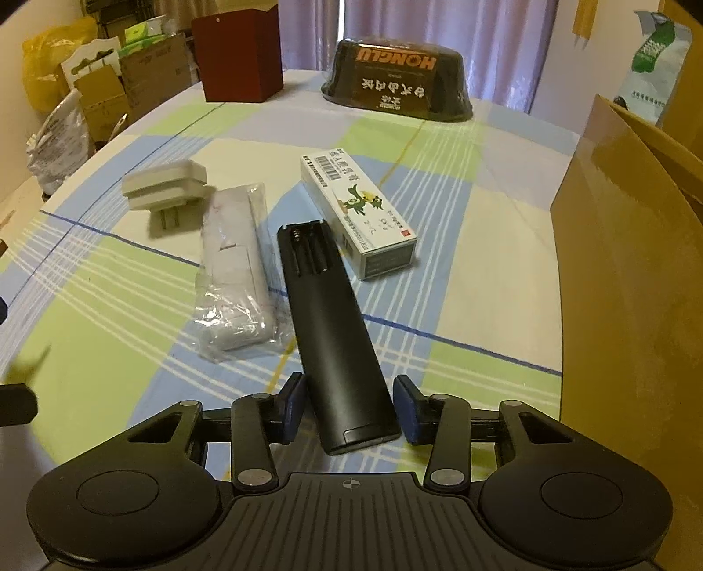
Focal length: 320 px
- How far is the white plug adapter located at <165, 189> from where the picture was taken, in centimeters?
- 20.5 cm
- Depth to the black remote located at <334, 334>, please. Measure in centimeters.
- 17.5 cm
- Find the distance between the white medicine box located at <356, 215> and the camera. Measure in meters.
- 0.208 m
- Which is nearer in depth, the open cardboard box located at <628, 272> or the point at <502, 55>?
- the open cardboard box located at <628, 272>
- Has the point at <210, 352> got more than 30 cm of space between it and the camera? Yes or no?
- no
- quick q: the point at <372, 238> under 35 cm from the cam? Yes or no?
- yes
